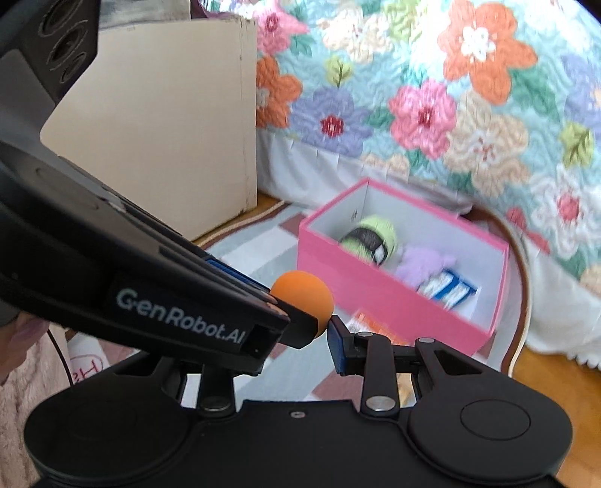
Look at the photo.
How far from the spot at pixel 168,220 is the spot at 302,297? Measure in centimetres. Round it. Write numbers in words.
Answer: Thirty-eight centimetres.
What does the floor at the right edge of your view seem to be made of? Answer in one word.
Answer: Wood
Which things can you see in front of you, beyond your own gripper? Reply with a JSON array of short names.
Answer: ["orange ball", "pink box", "green yarn ball with a dark label", "purple item", "blue and white packet", "orange package", "floral quilt", "rug"]
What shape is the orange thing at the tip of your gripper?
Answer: Round, like a ball
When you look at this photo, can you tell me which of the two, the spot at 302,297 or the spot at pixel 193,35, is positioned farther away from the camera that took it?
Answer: The spot at pixel 193,35.
